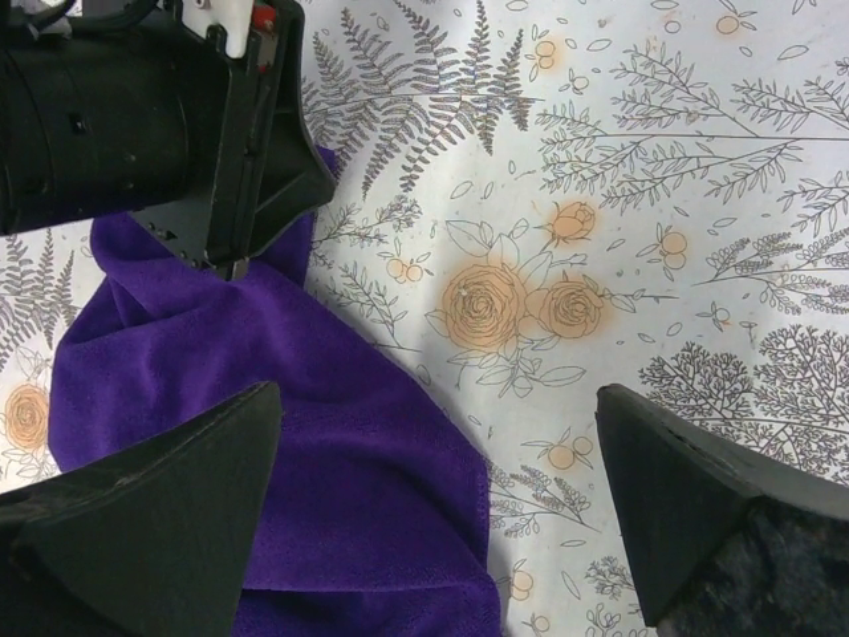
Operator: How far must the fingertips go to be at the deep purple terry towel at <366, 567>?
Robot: Distance from the claw tips to the deep purple terry towel at <366, 567> is estimated at 121 millimetres.
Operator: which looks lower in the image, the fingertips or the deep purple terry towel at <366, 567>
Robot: The deep purple terry towel at <366, 567> is lower in the image.
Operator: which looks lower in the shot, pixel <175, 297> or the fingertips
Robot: The fingertips are lower in the shot.
